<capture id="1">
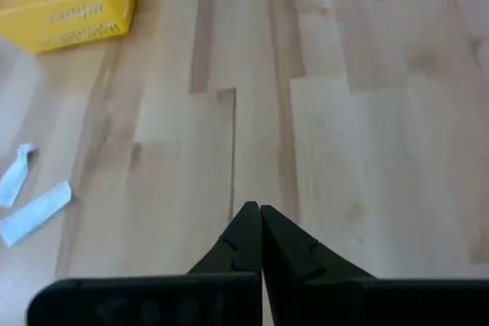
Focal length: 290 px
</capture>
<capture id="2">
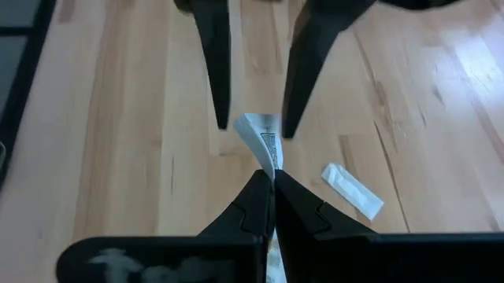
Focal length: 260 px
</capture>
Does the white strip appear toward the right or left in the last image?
Right.
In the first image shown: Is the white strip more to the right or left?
Left.
